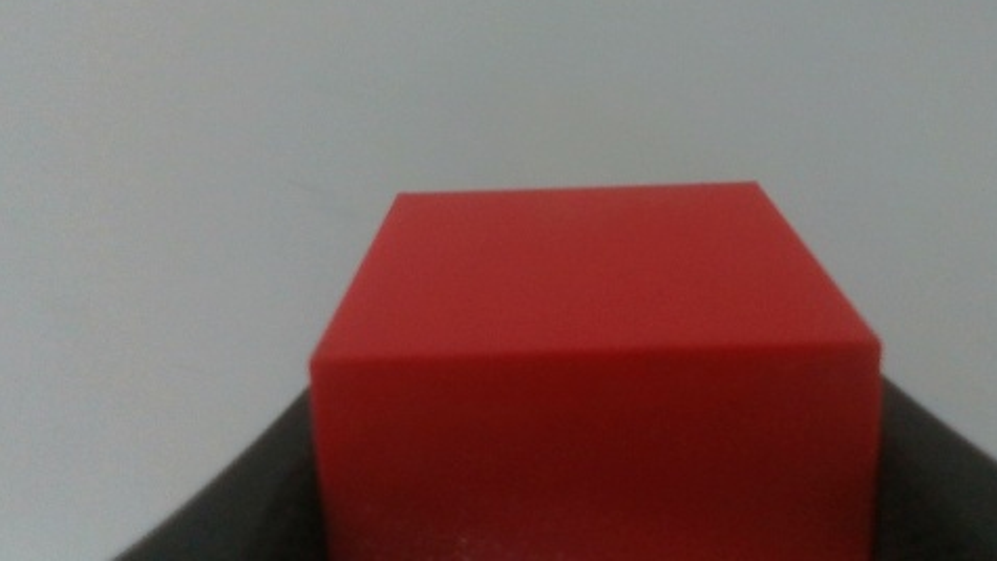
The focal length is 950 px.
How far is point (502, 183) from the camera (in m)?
0.239
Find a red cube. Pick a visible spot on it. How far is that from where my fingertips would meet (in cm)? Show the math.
Where the fingertips would meet: at (600, 430), depth ≈ 11.9 cm
Red cube: at (599, 354), depth ≈ 9.0 cm
Forward = object depth − fingertip depth = 9.0 − 11.9 = -2.9 cm
Right of the fingertips ≈ -0.1 cm
Down from the fingertips ≈ -1.5 cm
Straight-line distance = √(forward² + right² + down²) = √((-2.9)² + (-0.1)² + (-1.5)²) = 3.3 cm
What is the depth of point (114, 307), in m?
0.241
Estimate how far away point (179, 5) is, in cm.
23.1
